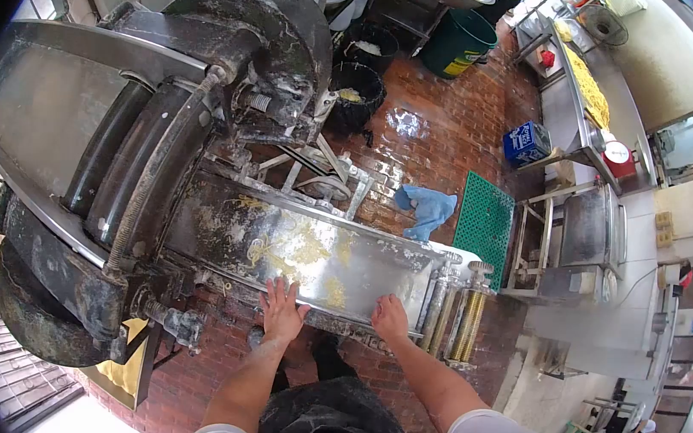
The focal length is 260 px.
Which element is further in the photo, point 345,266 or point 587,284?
point 587,284

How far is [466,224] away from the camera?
65.94 inches

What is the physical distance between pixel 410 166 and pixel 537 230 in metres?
1.252

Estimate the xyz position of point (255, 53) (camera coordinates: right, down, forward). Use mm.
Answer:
(-136, -241, 317)

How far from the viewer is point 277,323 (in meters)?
0.580

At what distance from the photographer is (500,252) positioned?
171.7 cm

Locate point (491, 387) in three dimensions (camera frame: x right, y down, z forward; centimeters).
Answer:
(111.7, 133.7, 149.8)

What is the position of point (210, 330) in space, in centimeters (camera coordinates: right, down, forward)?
(-74.1, 60.4, 119.0)

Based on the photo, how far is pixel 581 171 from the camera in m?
1.466

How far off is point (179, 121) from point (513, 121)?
9.013ft

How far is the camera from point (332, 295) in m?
0.758

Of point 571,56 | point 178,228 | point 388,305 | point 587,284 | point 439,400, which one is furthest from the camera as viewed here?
point 571,56

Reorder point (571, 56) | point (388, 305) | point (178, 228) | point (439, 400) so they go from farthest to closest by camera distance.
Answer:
point (571, 56) > point (178, 228) > point (388, 305) > point (439, 400)

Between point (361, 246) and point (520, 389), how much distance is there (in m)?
1.940

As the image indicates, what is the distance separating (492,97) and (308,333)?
2.551m

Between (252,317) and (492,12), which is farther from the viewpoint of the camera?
(492,12)

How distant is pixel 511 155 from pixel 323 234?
182.8 centimetres

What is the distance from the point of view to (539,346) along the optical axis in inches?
57.61

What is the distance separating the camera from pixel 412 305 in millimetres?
773

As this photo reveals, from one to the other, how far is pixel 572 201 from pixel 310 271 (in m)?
1.755

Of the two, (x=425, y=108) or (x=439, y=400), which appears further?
(x=425, y=108)

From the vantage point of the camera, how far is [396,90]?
5.820 feet

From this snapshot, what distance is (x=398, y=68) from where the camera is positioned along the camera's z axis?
1.800 metres
